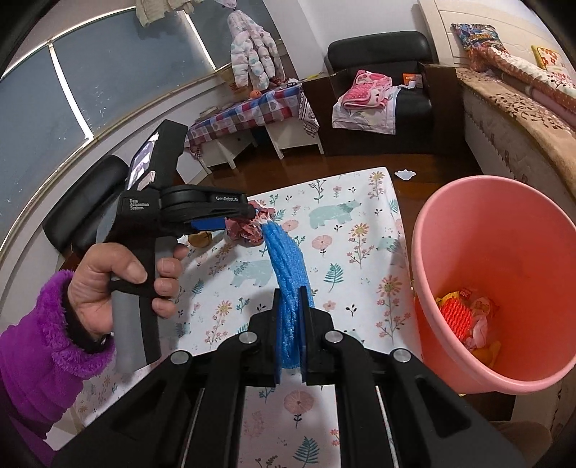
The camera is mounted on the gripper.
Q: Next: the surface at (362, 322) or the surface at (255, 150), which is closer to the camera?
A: the surface at (362, 322)
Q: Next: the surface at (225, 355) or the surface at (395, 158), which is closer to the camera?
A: the surface at (225, 355)
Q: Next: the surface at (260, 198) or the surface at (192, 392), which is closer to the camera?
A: the surface at (192, 392)
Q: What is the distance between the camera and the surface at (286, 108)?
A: 50.8 inches
